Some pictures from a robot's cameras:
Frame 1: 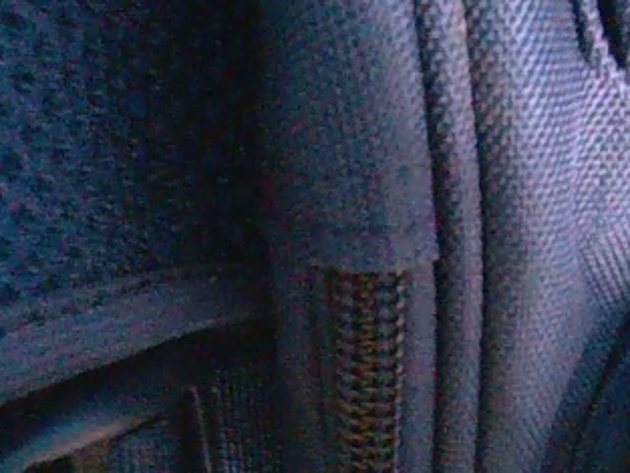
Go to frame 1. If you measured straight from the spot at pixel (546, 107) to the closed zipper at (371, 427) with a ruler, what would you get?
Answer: 3.3 centimetres
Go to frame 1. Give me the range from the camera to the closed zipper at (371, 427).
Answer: 7.2 centimetres
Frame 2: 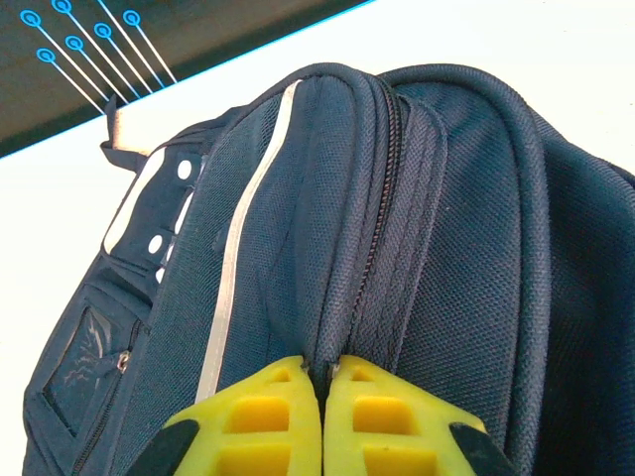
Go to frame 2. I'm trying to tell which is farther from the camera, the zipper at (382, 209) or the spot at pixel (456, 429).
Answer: the zipper at (382, 209)
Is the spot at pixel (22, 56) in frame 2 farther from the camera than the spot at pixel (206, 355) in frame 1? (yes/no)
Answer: yes
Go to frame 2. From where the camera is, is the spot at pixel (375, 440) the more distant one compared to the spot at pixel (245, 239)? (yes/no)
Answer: no
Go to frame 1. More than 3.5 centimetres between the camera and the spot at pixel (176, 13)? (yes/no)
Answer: yes
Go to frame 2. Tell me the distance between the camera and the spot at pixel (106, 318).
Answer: 32.9 centimetres
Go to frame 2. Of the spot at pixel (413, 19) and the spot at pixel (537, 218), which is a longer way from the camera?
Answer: the spot at pixel (413, 19)
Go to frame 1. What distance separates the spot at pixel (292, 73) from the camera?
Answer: 6.2 centimetres
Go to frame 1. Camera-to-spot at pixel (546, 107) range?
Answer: 6.6 centimetres
